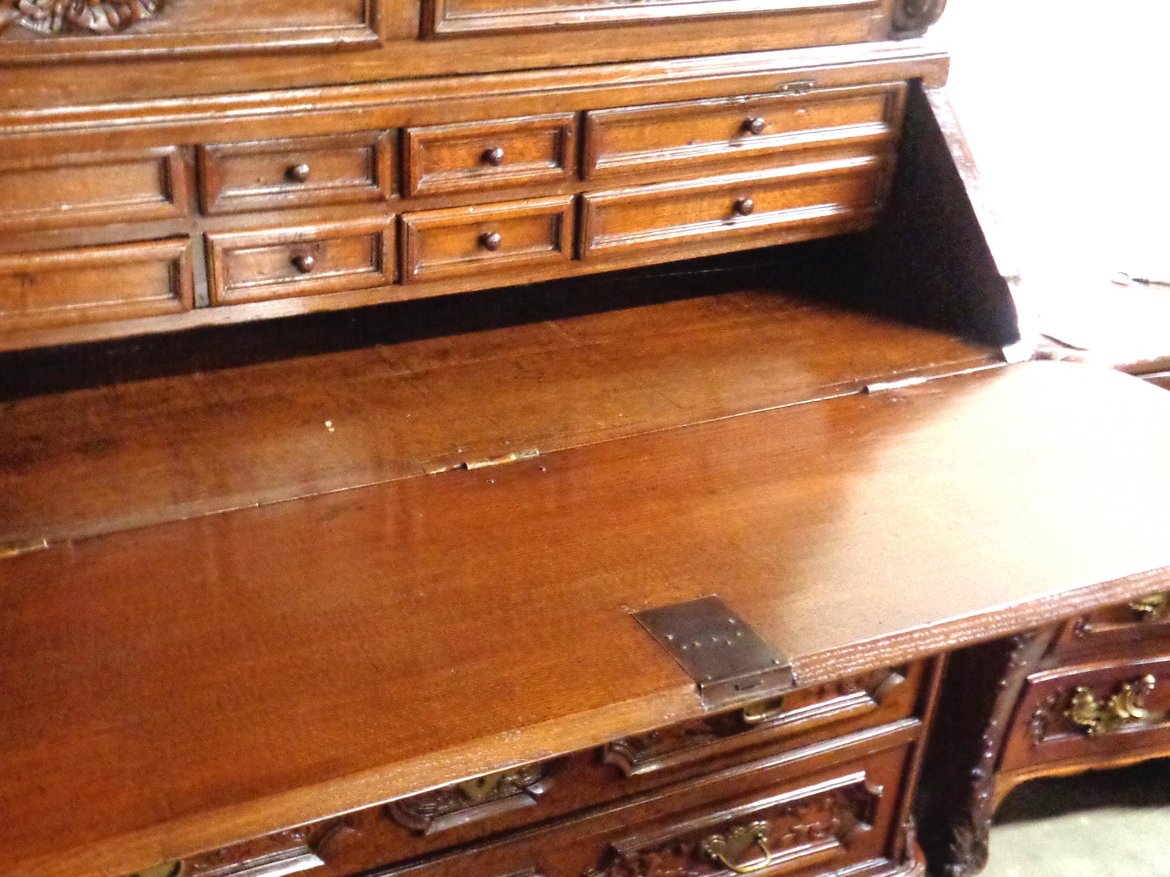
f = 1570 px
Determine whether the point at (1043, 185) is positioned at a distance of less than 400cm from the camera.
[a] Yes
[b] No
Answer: a
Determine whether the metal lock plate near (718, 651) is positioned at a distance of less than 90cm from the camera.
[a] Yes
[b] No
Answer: b
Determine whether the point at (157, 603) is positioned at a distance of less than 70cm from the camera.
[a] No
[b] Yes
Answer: a
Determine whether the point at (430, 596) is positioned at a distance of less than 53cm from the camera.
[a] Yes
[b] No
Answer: b
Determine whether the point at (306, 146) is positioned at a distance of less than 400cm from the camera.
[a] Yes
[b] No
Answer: a
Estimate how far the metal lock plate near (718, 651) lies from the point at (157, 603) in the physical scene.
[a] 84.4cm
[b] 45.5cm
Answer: b
